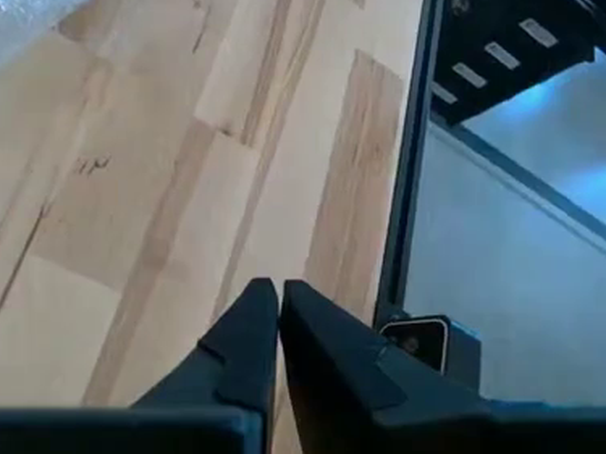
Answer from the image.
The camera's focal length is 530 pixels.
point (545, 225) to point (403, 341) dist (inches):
71.7
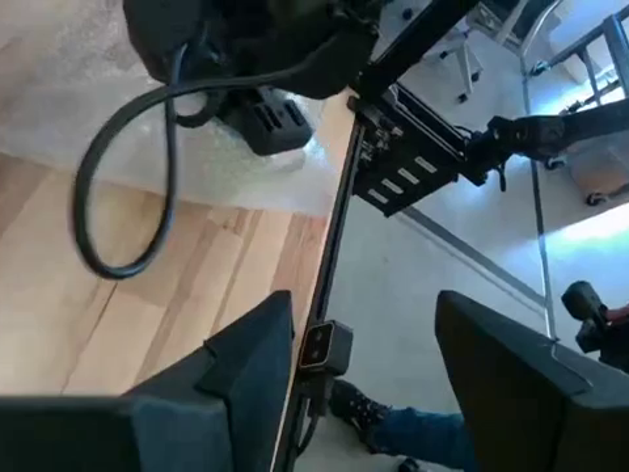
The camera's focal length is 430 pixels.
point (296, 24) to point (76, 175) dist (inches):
10.1
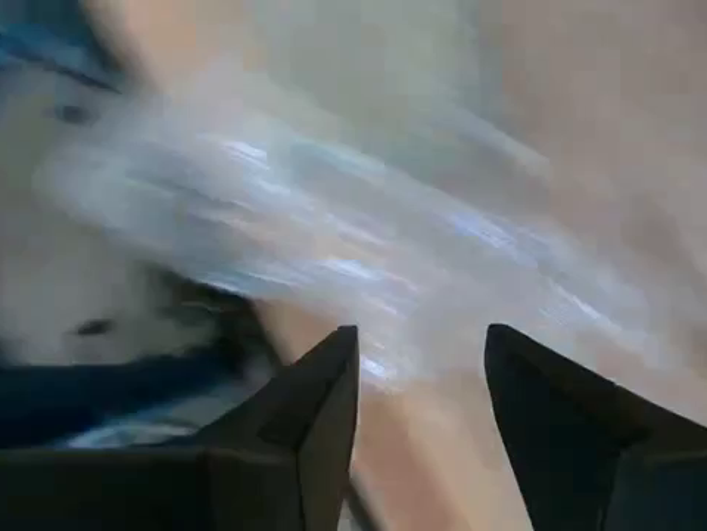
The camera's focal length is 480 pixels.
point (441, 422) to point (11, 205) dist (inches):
79.2
